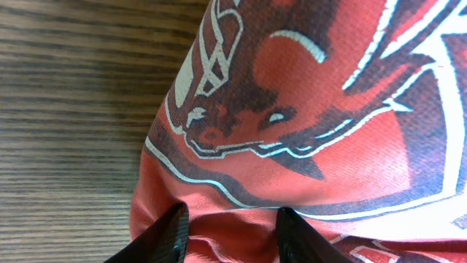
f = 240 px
Are my finger tips less than 4.4 inches off from the red T-shirt at [310, 120]? Return JSON.

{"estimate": true}

